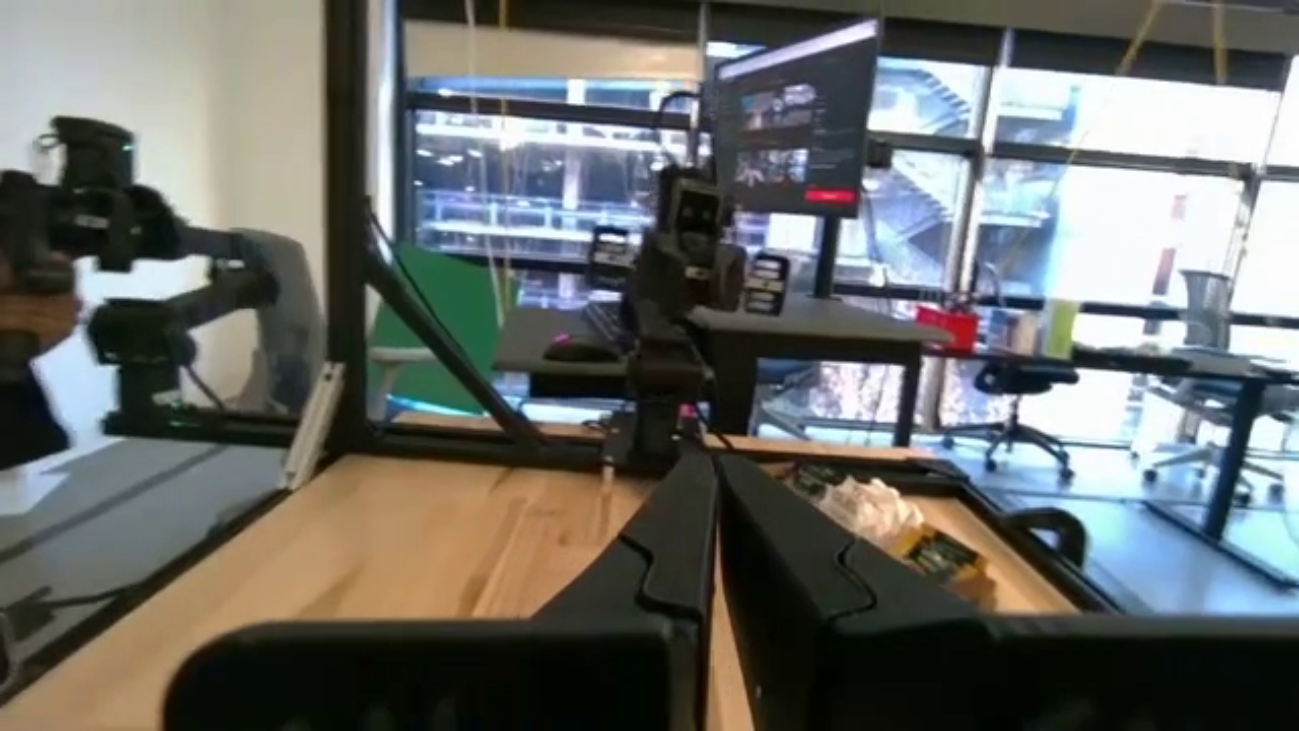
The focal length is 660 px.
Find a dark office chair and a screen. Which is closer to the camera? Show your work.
Dark office chair: pixel (1011, 425), depth ≈ 355.1 cm
Screen: pixel (792, 110), depth ≈ 121.8 cm
Depths: 121.8 < 355.1
Answer: screen
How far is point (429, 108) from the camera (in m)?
3.311
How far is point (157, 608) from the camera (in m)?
0.452
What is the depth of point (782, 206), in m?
1.231
